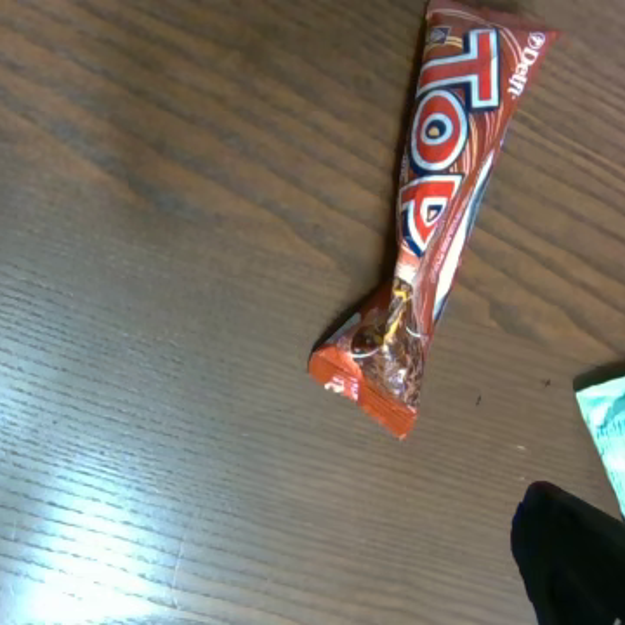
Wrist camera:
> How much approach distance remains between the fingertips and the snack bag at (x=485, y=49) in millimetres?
166
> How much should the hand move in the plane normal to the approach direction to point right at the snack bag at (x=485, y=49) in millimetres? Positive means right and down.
[92, -69]
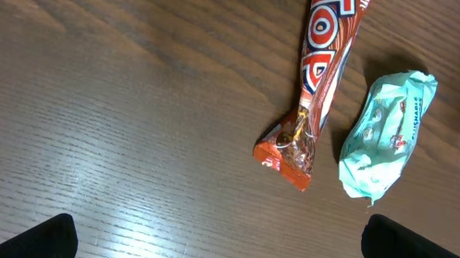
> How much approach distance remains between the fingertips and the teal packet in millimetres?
139
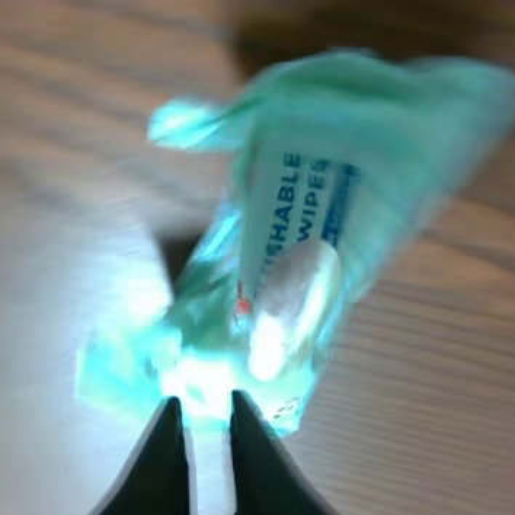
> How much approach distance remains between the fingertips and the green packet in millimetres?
31
